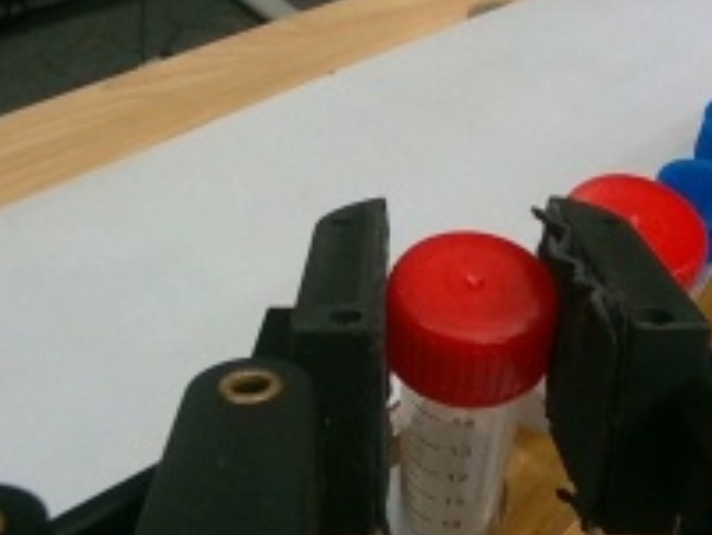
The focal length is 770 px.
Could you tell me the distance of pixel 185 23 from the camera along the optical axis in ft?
5.672

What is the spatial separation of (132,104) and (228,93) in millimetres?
49

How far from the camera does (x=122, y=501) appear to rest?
0.236 ft

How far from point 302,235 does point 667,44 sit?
25.1cm

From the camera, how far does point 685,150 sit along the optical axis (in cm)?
34.3

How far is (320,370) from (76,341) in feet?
0.675

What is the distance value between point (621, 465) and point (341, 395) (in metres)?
0.028

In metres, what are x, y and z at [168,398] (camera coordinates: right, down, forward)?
(-0.058, 0.041, 0.244)

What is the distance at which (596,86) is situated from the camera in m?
0.381

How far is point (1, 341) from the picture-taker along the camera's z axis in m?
0.260

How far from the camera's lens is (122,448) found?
23.2cm

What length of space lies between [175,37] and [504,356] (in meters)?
1.731

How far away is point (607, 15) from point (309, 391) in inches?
16.87

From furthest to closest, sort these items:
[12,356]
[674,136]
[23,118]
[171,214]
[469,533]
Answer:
[23,118] > [674,136] > [171,214] > [12,356] > [469,533]

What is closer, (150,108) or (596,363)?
(596,363)

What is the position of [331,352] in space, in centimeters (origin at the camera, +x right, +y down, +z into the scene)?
(-0.2, 0.8, 7.5)

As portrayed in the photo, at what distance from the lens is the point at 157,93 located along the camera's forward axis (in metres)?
0.409

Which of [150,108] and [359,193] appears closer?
[359,193]

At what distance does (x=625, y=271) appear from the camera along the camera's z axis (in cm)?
7.9

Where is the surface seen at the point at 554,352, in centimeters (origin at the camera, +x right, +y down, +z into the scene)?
(2.3, 1.0, 8.9)

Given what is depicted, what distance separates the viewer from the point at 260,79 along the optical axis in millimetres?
421

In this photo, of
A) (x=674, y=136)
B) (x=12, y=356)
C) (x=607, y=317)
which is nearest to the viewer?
(x=607, y=317)

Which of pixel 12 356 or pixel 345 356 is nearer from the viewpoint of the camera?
pixel 345 356
